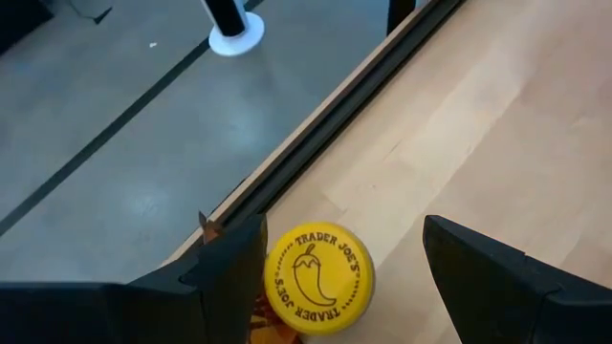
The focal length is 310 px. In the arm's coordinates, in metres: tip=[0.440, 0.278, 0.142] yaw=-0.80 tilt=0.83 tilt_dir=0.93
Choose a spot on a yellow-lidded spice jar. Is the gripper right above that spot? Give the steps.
Yellow-lidded spice jar: at (318, 280)
Going straight down, the gripper lands at: (343, 247)
Offset right in the picture ≈ -0.012 m
Offset up in the picture ≈ -0.014 m
Picture right, in the arm's axes = (cos(yaw), sin(yaw)) = (cos(-0.80), sin(-0.80)) = (0.697, -0.717)
Picture up, in the arm's axes = (-sin(yaw), cos(yaw)) = (0.717, 0.697)
Move = offset right × picture right + offset up × picture up = -0.012 × (0.697, -0.717) + (-0.014) × (0.717, 0.697) = (-0.018, -0.001) m
New position = tip + move = (0.440, 0.278) + (-0.018, -0.001) = (0.422, 0.277) m
Distance to move = √((-0.018)² + (-0.001)²) = 0.018 m
Lined up (within 0.02 m)? 0.018 < 0.02, so yes
